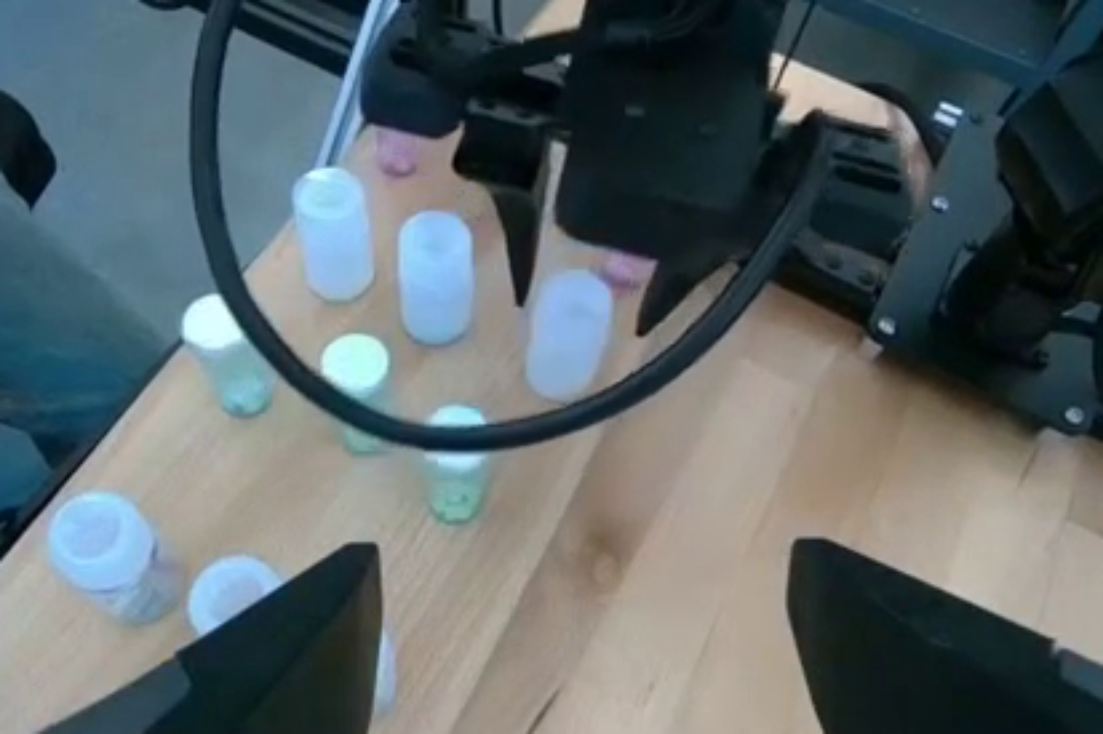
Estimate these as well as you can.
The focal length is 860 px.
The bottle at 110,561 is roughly 32 millimeters across.
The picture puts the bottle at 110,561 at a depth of 305 millimeters.
